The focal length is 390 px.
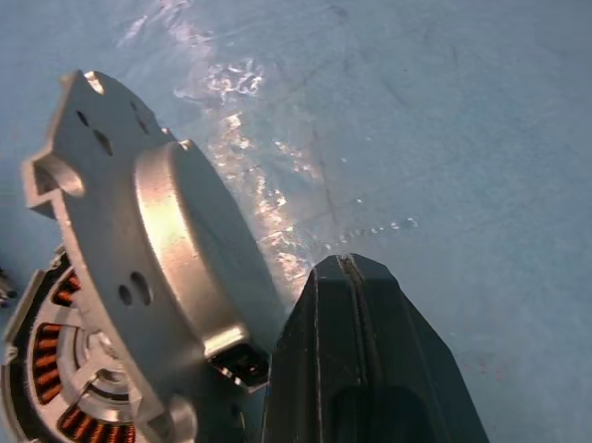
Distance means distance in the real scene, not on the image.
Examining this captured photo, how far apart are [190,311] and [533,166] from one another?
0.618 ft

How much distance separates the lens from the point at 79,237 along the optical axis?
0.217ft

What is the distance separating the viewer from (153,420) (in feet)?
0.23

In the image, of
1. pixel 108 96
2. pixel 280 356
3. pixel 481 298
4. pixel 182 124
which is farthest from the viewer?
pixel 182 124

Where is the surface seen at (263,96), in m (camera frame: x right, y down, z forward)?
(-0.019, -0.072, 0.228)

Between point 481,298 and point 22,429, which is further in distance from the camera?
point 481,298

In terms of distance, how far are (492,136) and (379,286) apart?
168 millimetres

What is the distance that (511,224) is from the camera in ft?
0.61

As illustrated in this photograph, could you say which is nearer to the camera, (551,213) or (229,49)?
(551,213)

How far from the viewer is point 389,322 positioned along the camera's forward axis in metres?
0.07

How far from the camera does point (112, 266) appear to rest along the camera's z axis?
6.9cm

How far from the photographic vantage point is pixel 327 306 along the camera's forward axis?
7.2 cm

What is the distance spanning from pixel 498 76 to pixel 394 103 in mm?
63

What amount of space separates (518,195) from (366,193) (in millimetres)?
74

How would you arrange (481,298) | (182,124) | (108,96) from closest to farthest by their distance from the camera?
(108,96)
(481,298)
(182,124)

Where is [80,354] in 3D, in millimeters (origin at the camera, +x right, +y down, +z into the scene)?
(-74, 46, 135)

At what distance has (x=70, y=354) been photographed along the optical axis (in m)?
0.14

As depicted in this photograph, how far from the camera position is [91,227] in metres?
0.07

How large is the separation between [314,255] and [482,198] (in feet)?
0.29

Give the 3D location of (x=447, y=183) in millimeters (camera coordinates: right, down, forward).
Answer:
(76, -19, 197)

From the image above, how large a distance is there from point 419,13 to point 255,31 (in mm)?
103

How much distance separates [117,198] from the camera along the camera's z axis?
0.264 ft

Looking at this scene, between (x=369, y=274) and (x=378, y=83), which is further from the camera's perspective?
(x=378, y=83)
